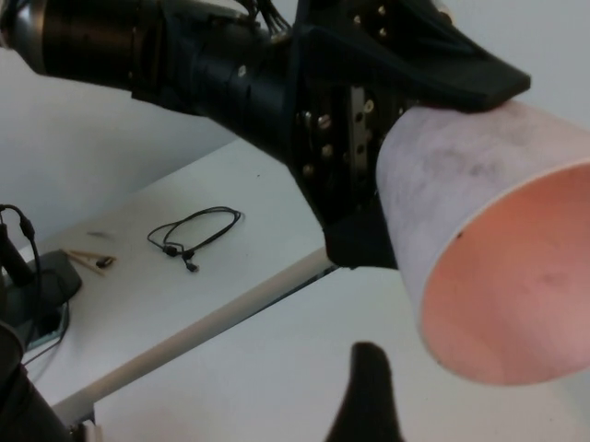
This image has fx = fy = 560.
Give the depth of the cup located at <442, 175> relative to the camera. Tell me briefly. Looks like 0.150 m.
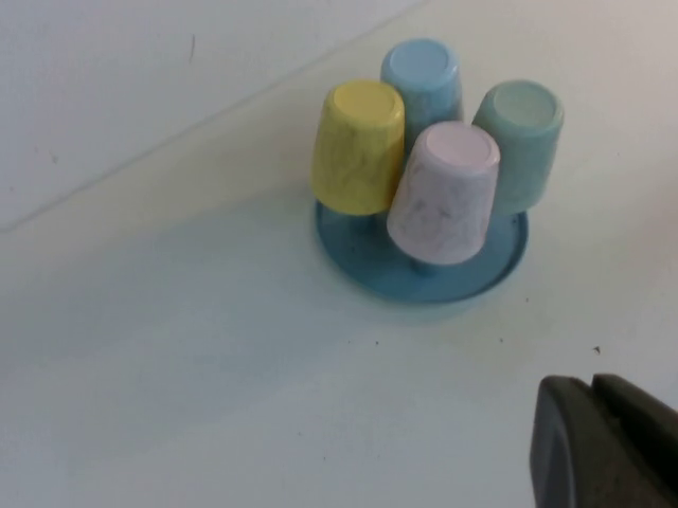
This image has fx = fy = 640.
Give the depth of the stand located at <360, 253> relative to the camera. Tell me briefly. Looks like 0.547 m.
